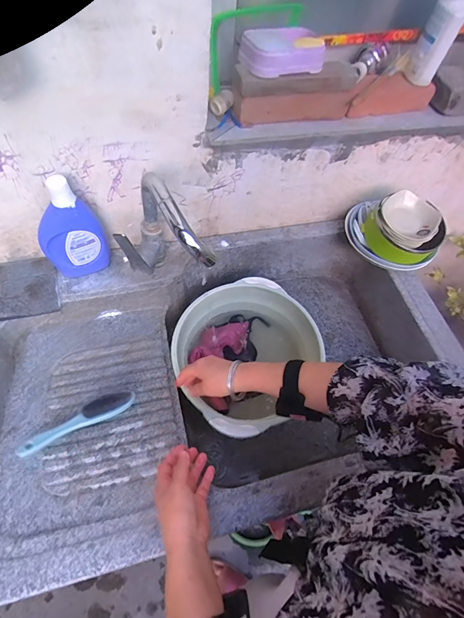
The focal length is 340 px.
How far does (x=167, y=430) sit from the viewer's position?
557 millimetres

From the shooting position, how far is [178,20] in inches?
16.30

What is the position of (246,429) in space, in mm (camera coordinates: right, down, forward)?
(26, 212, 590)

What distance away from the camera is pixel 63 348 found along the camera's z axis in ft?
2.141

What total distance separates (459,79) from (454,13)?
120 mm

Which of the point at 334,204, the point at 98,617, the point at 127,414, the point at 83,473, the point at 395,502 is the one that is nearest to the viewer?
the point at 395,502

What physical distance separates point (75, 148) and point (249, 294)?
1.397ft

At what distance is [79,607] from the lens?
100.3 centimetres

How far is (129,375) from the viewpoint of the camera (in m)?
0.627

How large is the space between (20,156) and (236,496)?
59.9 centimetres

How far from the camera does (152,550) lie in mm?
450

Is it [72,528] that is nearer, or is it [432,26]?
[72,528]

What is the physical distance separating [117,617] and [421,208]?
137.0cm

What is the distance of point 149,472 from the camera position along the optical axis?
0.512 m

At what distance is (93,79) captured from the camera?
1.461 feet

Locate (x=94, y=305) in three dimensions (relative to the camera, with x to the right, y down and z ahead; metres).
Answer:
(-0.270, -0.007, 0.658)

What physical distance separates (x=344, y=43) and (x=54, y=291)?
2.233 feet

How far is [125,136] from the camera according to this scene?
1.697 ft

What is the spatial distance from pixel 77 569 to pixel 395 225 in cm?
75.4

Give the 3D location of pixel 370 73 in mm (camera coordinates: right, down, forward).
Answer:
(244, -415, 591)

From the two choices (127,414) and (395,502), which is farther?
(127,414)

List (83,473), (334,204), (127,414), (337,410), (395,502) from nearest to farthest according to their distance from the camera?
1. (395,502)
2. (337,410)
3. (83,473)
4. (127,414)
5. (334,204)

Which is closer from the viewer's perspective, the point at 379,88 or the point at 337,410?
the point at 337,410
